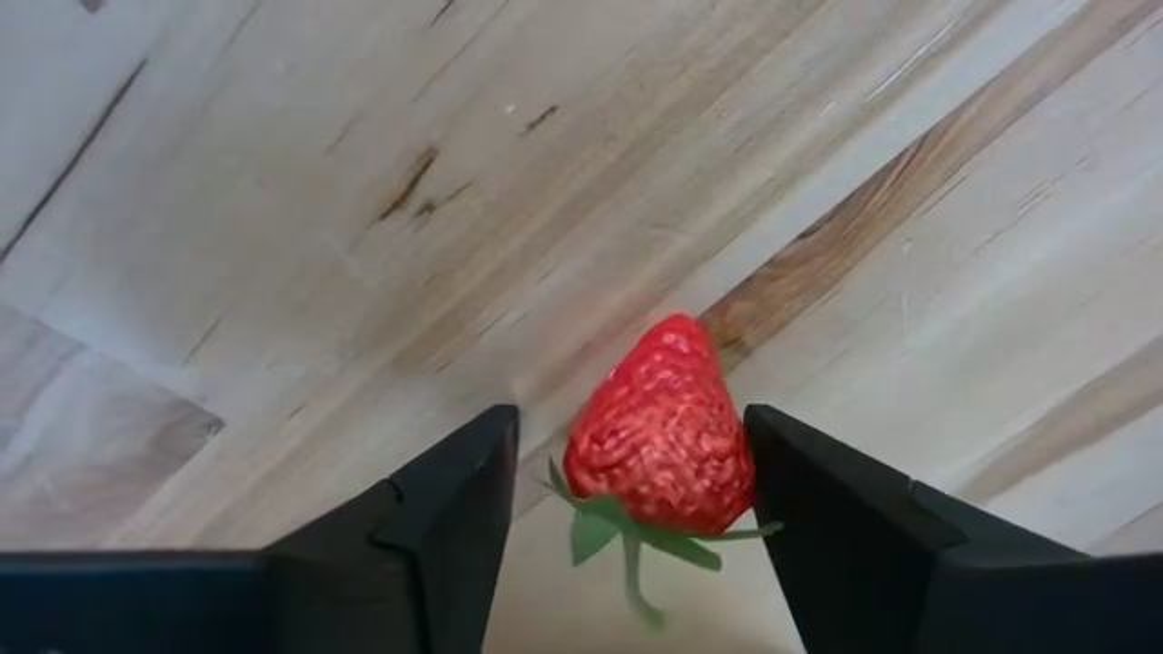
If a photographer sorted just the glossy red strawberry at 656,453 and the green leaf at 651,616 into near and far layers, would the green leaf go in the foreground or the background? the background
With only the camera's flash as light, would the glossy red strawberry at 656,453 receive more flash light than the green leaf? yes
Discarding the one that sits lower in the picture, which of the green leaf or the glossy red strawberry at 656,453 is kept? the glossy red strawberry
